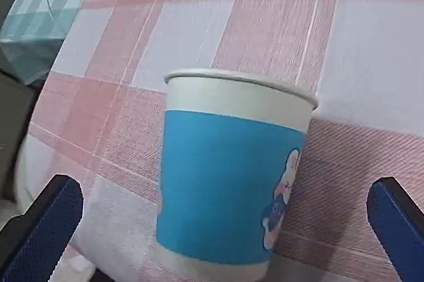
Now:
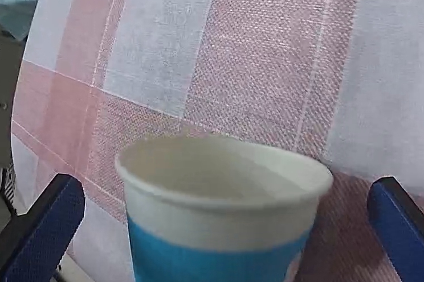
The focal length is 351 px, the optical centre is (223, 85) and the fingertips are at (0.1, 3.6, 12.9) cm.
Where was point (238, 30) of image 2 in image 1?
[249, 32]
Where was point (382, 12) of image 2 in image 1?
[353, 12]
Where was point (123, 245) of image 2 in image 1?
[137, 217]
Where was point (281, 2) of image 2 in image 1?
[281, 11]
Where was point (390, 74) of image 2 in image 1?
[360, 55]
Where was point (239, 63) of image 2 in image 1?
[248, 54]
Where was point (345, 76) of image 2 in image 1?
[326, 57]
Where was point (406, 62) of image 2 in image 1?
[370, 43]
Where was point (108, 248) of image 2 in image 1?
[119, 223]
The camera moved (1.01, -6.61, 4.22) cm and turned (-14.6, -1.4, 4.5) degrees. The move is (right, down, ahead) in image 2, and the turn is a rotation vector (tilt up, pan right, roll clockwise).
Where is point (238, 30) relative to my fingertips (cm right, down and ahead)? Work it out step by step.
Same point in image 1: (249, 32)
Lens distortion: small
With the camera's turn undone = (249, 32) rotated by (14.6, 1.4, -4.5) degrees = (252, -68)
Disparity in y = -68 − 30 = -98 px
Pixels from centre = -68 − 85 = -153 px
Depth = (focal length × move down − pixels from centre × move ahead) ÷ disparity = (351 × (-6.61) − (-153) × 4.22) ÷ (-98) = (-2320.11 − (-645.66)) ÷ (-98) = -1674.45 ÷ (-98) = 17.1 cm
Right of the camera = (x − centre x) × depth ÷ focal length = (238 − 223) × 17.1 ÷ 351 = 0.7 cm
Down from the camera = (y − centre y) × depth ÷ focal length = (30 − 85) × 17.1 ÷ 351 = -2.7 cm
From the fingertips = (right, down, depth) − fingertips = (0.7, -2.7, 17.1) − (0.1, 3.6, 12.9) = (0.6, -6.3, 4.2) cm
Would the fingertips close on that exact spot? no
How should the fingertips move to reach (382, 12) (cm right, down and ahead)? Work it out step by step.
Same point in image 1: (353, 12)
Lens distortion: large, but it mostly cancels out here
With the camera's turn undone = (353, 12) rotated by (14.6, 1.4, -4.5) degrees = (366, -102)
Disparity in y = -102 − 12 = -114 px
Pixels from centre = -102 − 85 = -187 px
Depth = (focal length × move down − pixels from centre × move ahead) ÷ disparity = (351 × (-6.61) − (-187) × 4.22) ÷ (-114) = (-2320.11 − (-789.14)) ÷ (-114) = -1530.97 ÷ (-114) = 13.4 cm
Right of the camera ≈ 6.7 cm
Down from the camera ≈ -3.1 cm
From the fingertips = (right, down, depth) − fingertips = (6.7, -3.1, 13.4) − (0.1, 3.6, 12.9) = (6.6, -6.7, 0.5) cm
Would the fingertips close on that exact spot? no
